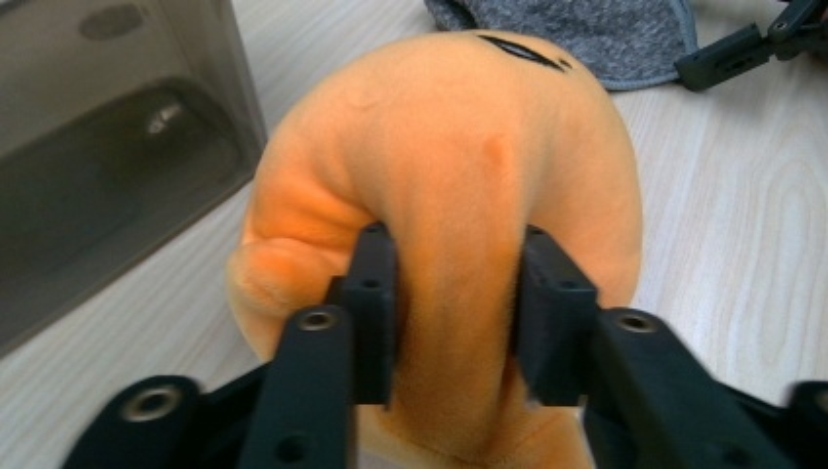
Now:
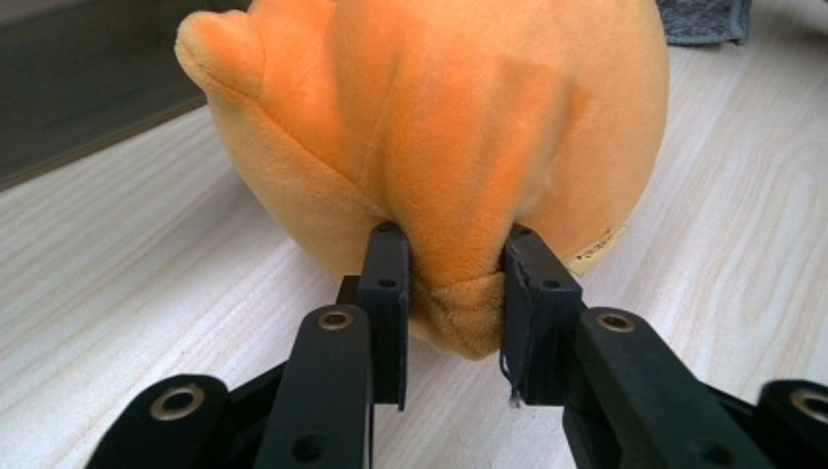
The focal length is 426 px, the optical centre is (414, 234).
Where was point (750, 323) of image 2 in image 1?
[771, 364]
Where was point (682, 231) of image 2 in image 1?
[688, 276]
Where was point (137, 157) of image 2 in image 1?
[145, 287]
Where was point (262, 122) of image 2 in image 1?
[274, 282]
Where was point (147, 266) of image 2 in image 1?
hidden
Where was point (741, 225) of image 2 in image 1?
[743, 259]
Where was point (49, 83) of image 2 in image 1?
[47, 221]
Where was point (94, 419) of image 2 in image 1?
out of view
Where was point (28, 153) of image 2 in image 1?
[38, 302]
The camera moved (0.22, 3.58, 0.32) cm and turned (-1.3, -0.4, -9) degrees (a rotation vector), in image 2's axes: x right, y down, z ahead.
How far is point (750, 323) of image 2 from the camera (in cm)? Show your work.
Same point in image 1: (771, 364)
Lens distortion: small
With the camera's turn undone = (771, 364) rotated by (1.3, 0.4, 9) degrees = (749, 408)
Disparity in y = 408 - 323 = 85 px
Pixels from centre = 408 - 234 = 174 px
Depth = (focal length * move down - pixels from centre * move ahead) / disparity = (426 * 3.58 - 174 * 0.32) / 85 = (1525.08 - 55.68) / 85 = 1469.4 / 85 = 17.3 cm
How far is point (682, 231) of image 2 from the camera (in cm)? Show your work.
Same point in image 1: (688, 276)
Lens distortion: small
With the camera's turn undone = (688, 276) rotated by (1.3, 0.4, 9) degrees = (682, 309)
Disparity in y = 309 - 231 = 78 px
Pixels from centre = 309 - 234 = 75 px
Depth = (focal length * move down - pixels from centre * move ahead) / disparity = (426 * 3.58 - 75 * 0.32) / 78 = (1525.08 - 24) / 78 = 1501.08 / 78 = 19.2 cm
